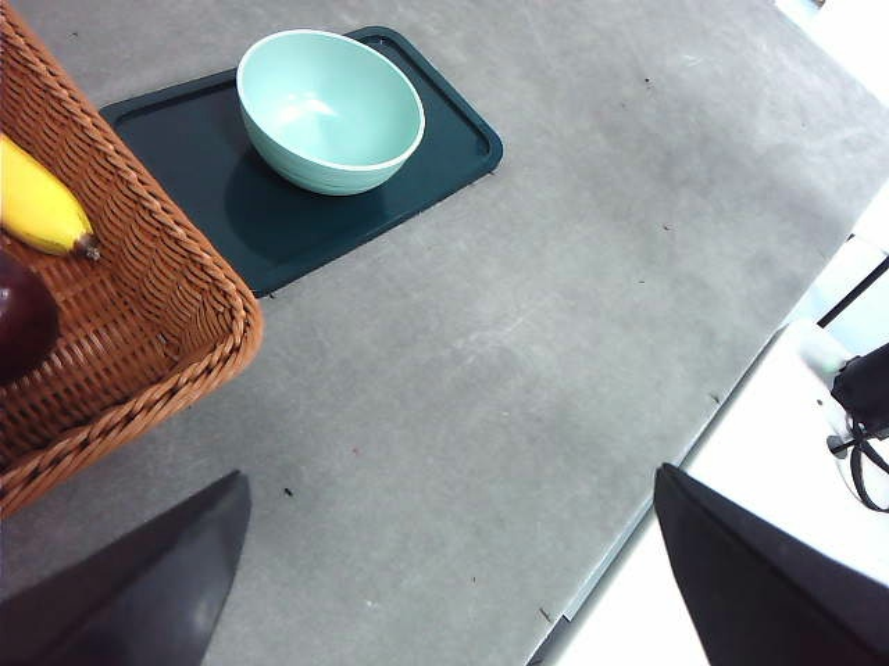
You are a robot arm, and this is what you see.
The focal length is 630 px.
Looking at the bowl at pixel (335,118), would the banana have to come closer to the camera or go farther from it to end up there? Return JSON. Answer: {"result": "farther"}
Relative to the bowl at pixel (335,118), which way is the wicker basket at pixel (161,322) in the photo: right or left? Return JSON. Answer: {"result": "left"}
Picture-wise, is the wicker basket at pixel (161,322) up or down from the banana? Return JSON. Answer: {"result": "down"}
